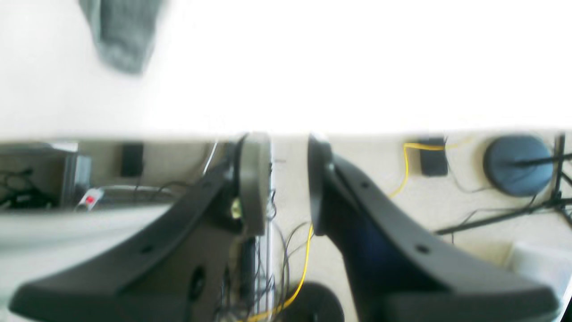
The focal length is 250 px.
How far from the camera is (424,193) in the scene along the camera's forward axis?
2.731ft

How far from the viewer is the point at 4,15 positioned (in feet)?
0.707

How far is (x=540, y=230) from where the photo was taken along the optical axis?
788 mm

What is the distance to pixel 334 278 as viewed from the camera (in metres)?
0.738

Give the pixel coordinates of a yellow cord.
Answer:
(406,174)

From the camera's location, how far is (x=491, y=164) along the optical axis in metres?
0.825

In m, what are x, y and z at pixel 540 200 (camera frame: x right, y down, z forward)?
(0.836, 0.129, 0.792)

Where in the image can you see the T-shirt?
[122,36]

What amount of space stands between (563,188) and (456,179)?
33.0 cm

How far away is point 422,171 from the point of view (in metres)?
0.824

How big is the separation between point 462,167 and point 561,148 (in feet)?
1.055

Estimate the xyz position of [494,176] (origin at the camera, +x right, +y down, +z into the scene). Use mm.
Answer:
(705, 52, 821)

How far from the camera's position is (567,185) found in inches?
30.77

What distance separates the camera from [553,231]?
0.783 m
